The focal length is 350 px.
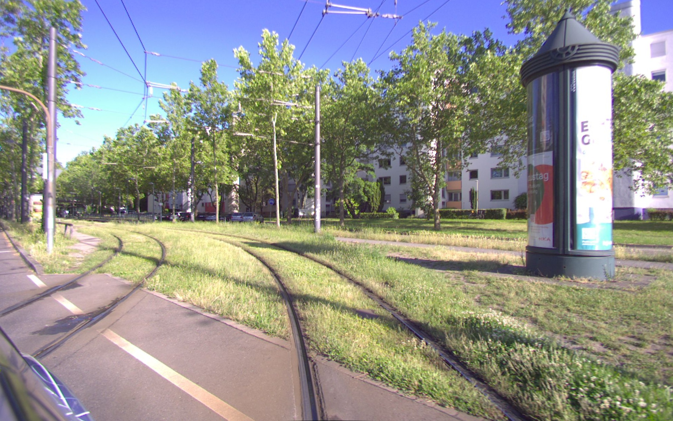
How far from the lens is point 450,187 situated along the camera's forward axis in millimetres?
48651

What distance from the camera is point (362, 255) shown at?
29.1 ft

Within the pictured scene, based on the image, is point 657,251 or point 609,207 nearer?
point 609,207

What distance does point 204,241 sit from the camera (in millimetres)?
13956

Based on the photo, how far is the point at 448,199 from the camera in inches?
1897

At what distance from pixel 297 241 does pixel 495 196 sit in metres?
42.7

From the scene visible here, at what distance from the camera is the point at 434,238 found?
47.5ft

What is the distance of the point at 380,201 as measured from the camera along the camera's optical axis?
51.1 metres

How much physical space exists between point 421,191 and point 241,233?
24.7 meters

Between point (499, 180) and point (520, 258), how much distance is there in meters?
39.0

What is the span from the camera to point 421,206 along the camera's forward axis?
4621 centimetres

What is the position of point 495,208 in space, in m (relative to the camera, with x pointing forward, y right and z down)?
(39.52, 18.56, -0.04)

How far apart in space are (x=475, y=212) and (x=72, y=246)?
127 ft

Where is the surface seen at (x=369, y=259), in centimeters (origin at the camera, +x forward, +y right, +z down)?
(858, 93, 119)

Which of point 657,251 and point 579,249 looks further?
point 657,251

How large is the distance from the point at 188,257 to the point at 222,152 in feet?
143

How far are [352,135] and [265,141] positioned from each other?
40.4 ft

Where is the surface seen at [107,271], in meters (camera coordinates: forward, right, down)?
(7.99, -5.11, 1.37)

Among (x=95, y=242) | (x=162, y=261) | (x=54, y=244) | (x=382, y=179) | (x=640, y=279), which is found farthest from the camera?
(x=382, y=179)

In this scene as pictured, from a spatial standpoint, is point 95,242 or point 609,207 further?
point 95,242

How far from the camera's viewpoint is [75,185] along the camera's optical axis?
7420 cm

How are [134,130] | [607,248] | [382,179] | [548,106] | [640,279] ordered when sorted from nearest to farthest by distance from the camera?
[640,279]
[607,248]
[548,106]
[134,130]
[382,179]

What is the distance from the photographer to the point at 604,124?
6.51 meters
